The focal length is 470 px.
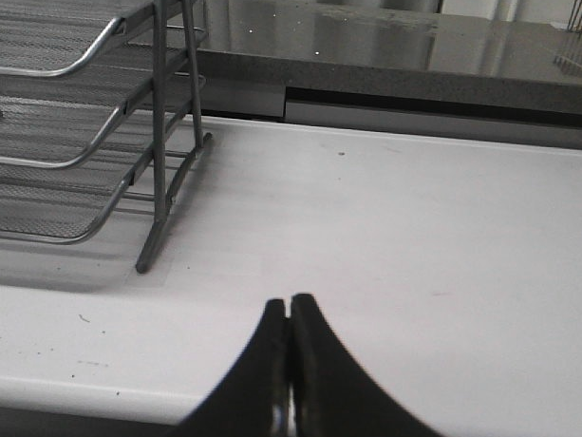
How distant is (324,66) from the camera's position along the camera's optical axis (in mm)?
629

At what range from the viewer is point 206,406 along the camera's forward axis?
71mm

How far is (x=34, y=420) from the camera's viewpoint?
0.954 feet

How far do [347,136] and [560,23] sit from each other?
79.9 centimetres

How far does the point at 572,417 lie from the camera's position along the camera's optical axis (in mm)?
301

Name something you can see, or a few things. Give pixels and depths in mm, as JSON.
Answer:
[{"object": "white bench", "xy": [411, 235], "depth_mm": 461}]

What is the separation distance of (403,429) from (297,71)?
617 mm

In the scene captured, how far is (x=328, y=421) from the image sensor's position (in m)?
0.07

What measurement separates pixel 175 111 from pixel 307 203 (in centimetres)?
17.1

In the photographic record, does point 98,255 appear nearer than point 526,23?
Yes

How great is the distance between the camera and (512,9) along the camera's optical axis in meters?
1.11

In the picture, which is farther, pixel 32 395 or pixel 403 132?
pixel 403 132

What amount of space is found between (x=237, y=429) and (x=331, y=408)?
0.045ft

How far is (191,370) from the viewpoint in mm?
306

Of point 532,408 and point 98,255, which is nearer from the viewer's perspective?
point 532,408

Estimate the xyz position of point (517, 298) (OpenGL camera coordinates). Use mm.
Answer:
(188, -66, -395)

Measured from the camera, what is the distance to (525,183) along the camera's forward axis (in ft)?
1.90

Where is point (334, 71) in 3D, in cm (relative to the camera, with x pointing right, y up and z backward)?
(5.9, 19.9, -63.2)
